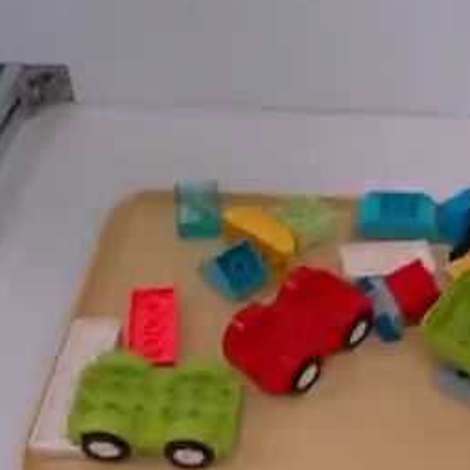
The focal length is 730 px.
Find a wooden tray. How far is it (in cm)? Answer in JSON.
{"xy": [375, 452], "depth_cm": 42.6}
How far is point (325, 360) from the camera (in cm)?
47.1
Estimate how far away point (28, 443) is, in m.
0.421
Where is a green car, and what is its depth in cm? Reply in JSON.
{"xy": [133, 406], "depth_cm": 41.9}
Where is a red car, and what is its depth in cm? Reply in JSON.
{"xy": [277, 341], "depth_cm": 44.7}
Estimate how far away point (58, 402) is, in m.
0.438
